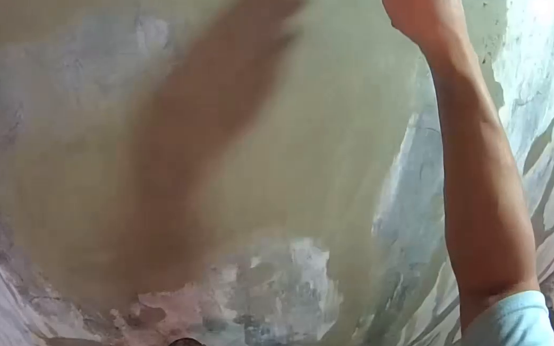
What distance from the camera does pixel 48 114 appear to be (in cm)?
31.2

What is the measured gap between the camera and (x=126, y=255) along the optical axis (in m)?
0.45

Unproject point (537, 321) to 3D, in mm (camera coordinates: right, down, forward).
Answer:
(225, 126, 192)

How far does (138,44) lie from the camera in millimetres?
318

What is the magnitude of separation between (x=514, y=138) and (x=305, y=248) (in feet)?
1.89

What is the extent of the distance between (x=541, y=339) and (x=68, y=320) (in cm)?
71.0

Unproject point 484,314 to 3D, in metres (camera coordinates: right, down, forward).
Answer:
(0.188, 0.126, 0.230)

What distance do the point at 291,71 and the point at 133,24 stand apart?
20.0 cm

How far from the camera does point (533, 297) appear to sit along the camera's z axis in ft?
0.70

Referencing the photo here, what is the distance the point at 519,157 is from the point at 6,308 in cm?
123.0

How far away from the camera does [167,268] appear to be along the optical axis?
0.49 metres

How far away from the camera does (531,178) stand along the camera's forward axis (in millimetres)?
789

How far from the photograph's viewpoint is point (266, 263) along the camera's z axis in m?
0.57

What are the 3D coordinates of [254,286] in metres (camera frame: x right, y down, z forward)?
(-0.043, 0.212, 0.584)

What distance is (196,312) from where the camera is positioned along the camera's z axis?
575 mm

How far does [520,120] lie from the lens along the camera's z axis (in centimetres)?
61.2

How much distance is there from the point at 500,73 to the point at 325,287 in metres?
0.58

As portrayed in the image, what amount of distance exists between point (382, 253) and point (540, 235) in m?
1.00
